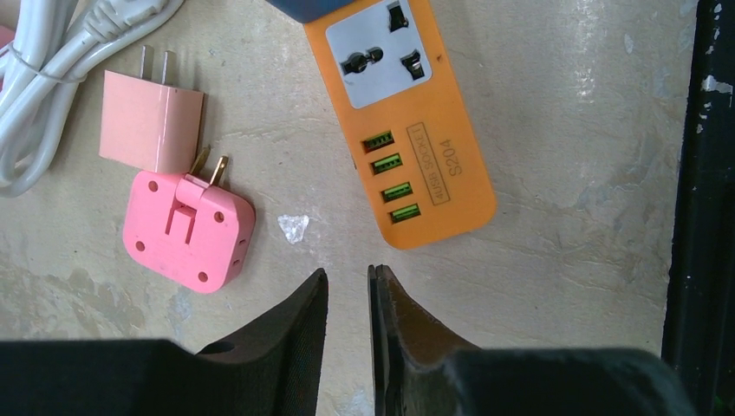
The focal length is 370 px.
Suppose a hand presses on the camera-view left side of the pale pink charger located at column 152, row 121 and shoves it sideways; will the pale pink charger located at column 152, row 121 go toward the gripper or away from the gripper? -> toward the gripper
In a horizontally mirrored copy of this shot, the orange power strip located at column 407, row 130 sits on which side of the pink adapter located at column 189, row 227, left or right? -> left
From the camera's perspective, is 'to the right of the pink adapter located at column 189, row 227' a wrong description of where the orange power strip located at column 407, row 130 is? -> no
